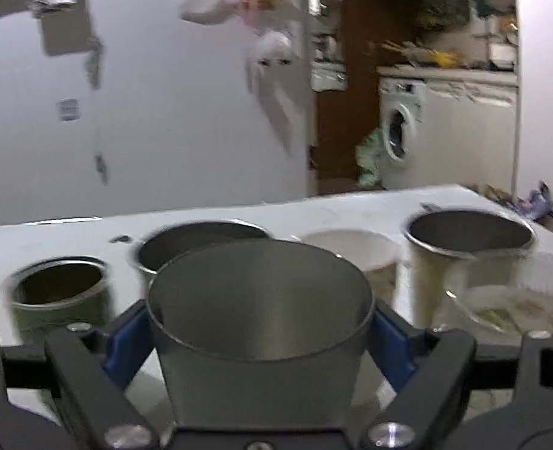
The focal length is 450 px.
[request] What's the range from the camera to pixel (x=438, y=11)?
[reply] 113.1 in.
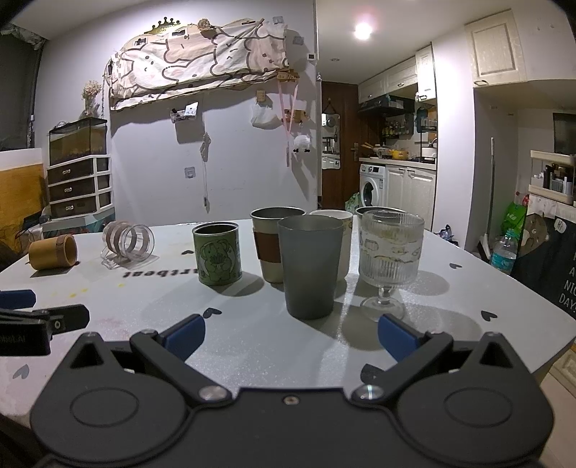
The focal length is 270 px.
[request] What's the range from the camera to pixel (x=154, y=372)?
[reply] 2.5 in.
